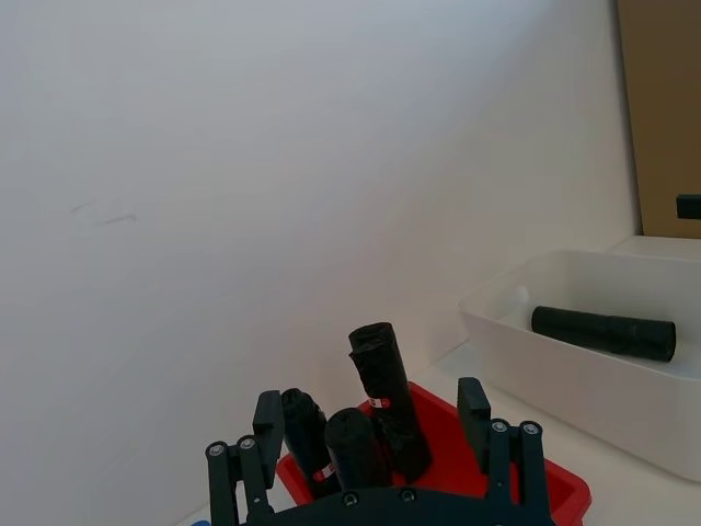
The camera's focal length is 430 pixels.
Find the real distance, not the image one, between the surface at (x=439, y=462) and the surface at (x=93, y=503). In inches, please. The 3D distance between the surface at (x=439, y=462) and the surface at (x=93, y=503) comes to 14.6 inches.
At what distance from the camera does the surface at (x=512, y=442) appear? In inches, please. The camera is separated from the surface at (x=512, y=442) by 6.1 inches.
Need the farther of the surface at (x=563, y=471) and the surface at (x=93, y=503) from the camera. Of the pair the surface at (x=563, y=471) and the surface at (x=93, y=503), the one farther out is the surface at (x=93, y=503).
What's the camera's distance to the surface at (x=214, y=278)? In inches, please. In camera coordinates, the surface at (x=214, y=278) has a depth of 19.3 inches.
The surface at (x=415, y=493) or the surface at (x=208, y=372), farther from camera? Between the surface at (x=415, y=493) and the surface at (x=208, y=372), the one lying at greater depth is the surface at (x=208, y=372).
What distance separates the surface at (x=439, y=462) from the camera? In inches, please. The surface at (x=439, y=462) lies at roughly 17.9 inches from the camera.
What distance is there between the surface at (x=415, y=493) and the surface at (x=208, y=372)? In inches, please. The direct distance between the surface at (x=415, y=493) and the surface at (x=208, y=372) works out to 16.6 inches.
